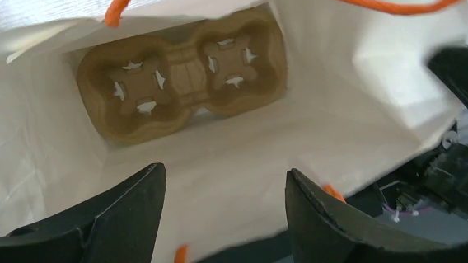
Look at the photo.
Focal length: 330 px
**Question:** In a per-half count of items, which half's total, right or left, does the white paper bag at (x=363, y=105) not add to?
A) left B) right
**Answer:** A

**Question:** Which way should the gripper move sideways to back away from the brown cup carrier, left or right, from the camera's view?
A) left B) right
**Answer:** B

